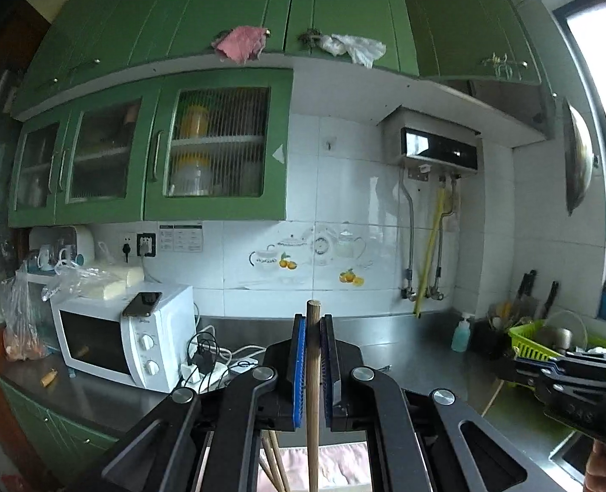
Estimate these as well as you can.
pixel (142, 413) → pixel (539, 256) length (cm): 145
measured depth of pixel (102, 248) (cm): 76
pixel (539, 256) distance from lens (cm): 74
